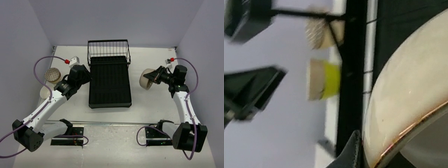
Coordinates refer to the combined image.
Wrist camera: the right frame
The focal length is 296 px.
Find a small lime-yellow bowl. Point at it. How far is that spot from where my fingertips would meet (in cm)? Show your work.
Where the fingertips would meet: pixel (373, 129), depth ≈ 14.9 cm
Small lime-yellow bowl: pixel (321, 79), depth ≈ 76.0 cm
Forward = object depth - fingertip depth = 76.0 - 14.9 = 61.1 cm
Right of the fingertips ≈ -14.0 cm
Down from the fingertips ≈ -5.4 cm
Straight-line distance = √(forward² + right² + down²) = √(61.1² + (-14.0)² + (-5.4)²) = 62.9 cm
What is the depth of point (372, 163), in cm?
9.7
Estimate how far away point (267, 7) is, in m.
0.200
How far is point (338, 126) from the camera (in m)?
0.530
